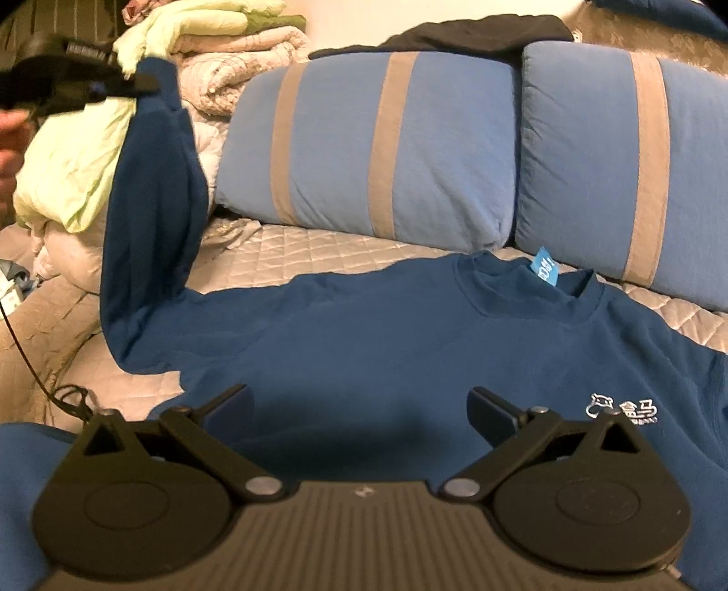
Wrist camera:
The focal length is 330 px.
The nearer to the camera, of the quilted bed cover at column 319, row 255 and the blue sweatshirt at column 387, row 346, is the blue sweatshirt.
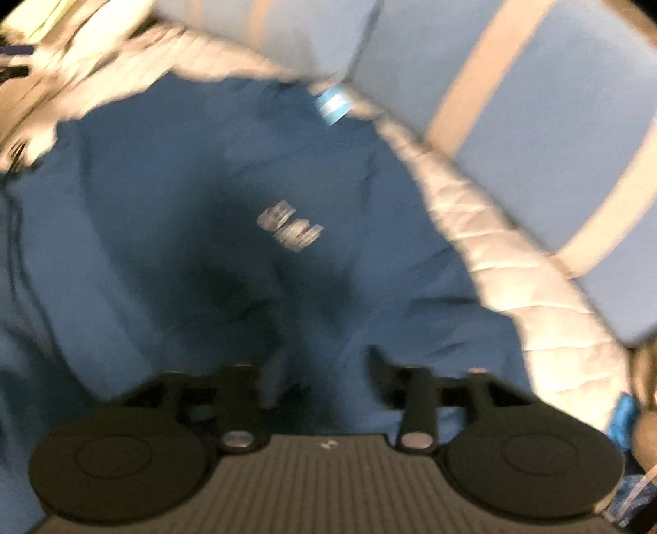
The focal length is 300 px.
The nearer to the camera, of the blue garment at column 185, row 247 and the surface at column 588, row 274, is the blue garment at column 185, row 247.
